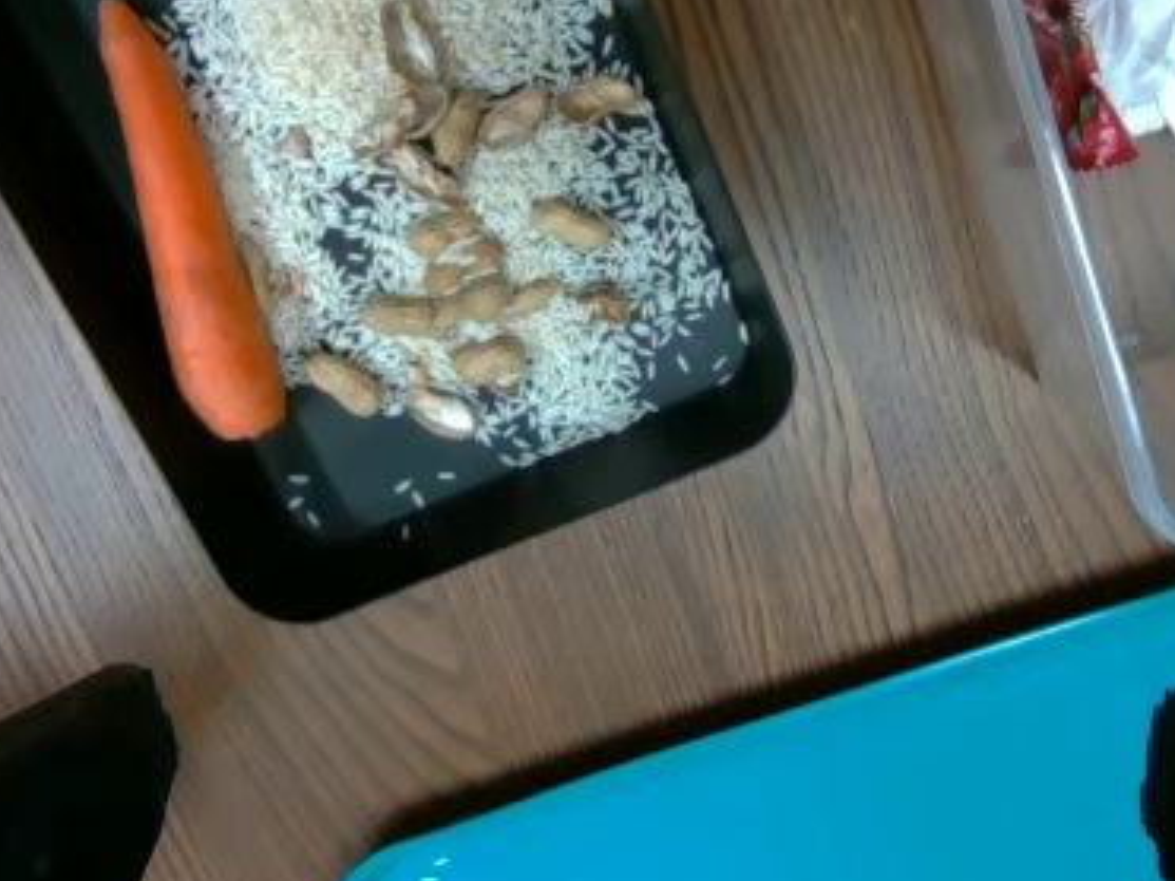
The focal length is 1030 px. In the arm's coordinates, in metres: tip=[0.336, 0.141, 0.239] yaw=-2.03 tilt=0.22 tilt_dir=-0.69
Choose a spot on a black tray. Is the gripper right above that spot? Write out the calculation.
Black tray: at (7, 45)
Spot straight below the gripper: (622, 286)
Offset right in the picture ≈ -0.183 m
Offset up in the picture ≈ 0.072 m
Picture right, in the arm's axes = (cos(yaw), sin(yaw)) = (cos(-2.03), sin(-2.03)) = (-0.443, -0.896)
Picture up, in the arm's axes = (-sin(yaw), cos(yaw)) = (0.896, -0.443)
Move = offset right * picture right + offset up * picture up = -0.183 * (-0.443, -0.896) + 0.072 * (0.896, -0.443) = (0.146, 0.132) m
New position = tip + move = (0.336, 0.141) + (0.146, 0.132) = (0.482, 0.273) m
Distance to move = sqrt(0.146^2 + 0.132^2) = 0.197 m
Lined up (within 0.02 m)? 0.197 >= 0.02, so no
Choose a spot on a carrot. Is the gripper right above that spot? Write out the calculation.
Carrot: at (220, 340)
Spot straight below the gripper: (622, 286)
Offset right in the picture ≈ -0.122 m
Offset up in the picture ≈ -0.013 m
Picture right, in the arm's axes = (cos(yaw), sin(yaw)) = (cos(-2.03), sin(-2.03)) = (-0.443, -0.896)
Picture up, in the arm's axes = (-sin(yaw), cos(yaw)) = (0.896, -0.443)
Move = offset right * picture right + offset up * picture up = -0.122 * (-0.443, -0.896) + (-0.013) * (0.896, -0.443) = (0.042, 0.115) m
New position = tip + move = (0.336, 0.141) + (0.042, 0.115) = (0.378, 0.256) m
Distance to move = sqrt(0.042^2 + 0.115^2) = 0.122 m
Lined up (within 0.02 m)? 0.122 >= 0.02, so no
